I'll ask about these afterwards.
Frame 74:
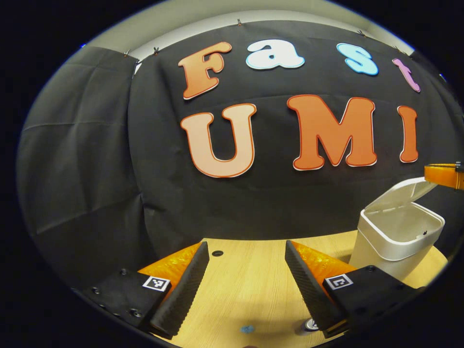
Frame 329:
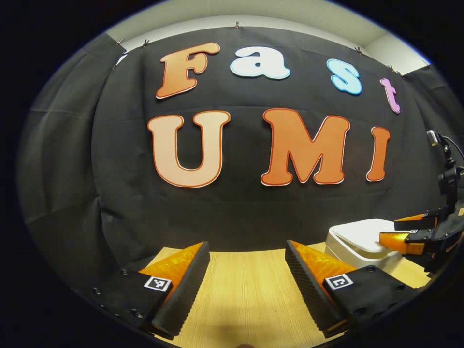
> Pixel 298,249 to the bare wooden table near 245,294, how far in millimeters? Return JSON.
{"value_mm": 402}
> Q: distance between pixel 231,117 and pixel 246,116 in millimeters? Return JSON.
{"value_mm": 56}
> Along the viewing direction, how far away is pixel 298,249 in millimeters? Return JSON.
{"value_mm": 108}
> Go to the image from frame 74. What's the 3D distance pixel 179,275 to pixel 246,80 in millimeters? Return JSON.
{"value_mm": 670}
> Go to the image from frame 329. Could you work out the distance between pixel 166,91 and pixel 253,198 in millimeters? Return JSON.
{"value_mm": 608}
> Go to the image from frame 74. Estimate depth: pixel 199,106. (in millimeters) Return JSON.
{"value_mm": 595}
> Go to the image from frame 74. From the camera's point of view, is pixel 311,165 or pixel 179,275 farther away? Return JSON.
{"value": "pixel 311,165"}
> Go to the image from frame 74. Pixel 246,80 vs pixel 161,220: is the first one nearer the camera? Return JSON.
{"value": true}
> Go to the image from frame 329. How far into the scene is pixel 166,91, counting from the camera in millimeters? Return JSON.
{"value_mm": 520}
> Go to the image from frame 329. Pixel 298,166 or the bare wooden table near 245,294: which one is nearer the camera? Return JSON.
{"value": "bare wooden table near 245,294"}
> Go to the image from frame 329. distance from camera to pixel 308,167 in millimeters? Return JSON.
{"value_mm": 512}
